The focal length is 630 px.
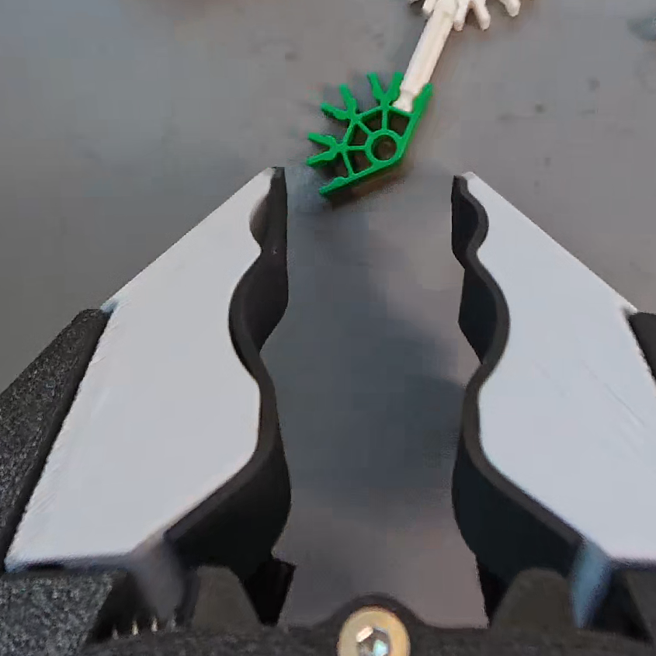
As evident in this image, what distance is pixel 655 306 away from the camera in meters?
0.14

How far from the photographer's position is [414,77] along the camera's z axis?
143mm

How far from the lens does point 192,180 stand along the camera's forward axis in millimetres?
165

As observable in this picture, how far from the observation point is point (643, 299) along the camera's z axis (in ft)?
0.47

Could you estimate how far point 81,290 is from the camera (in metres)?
0.17

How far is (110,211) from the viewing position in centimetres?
17.0

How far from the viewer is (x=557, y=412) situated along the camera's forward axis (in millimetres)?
78

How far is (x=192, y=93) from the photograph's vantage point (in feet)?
0.53
